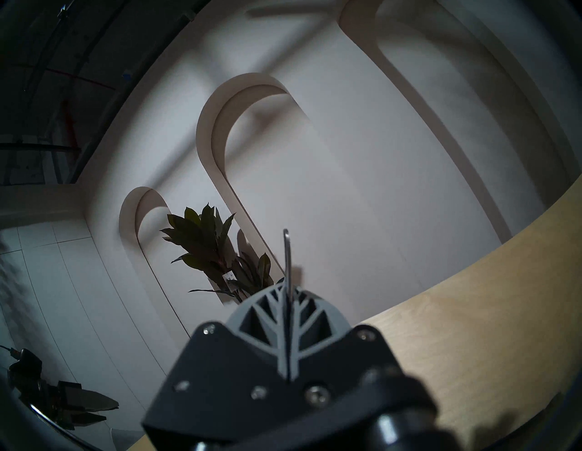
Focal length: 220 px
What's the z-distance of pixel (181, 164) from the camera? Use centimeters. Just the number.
167.1
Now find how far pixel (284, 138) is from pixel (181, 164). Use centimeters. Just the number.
82.7
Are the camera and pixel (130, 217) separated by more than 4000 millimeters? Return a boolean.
false
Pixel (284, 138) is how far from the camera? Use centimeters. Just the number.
158.0
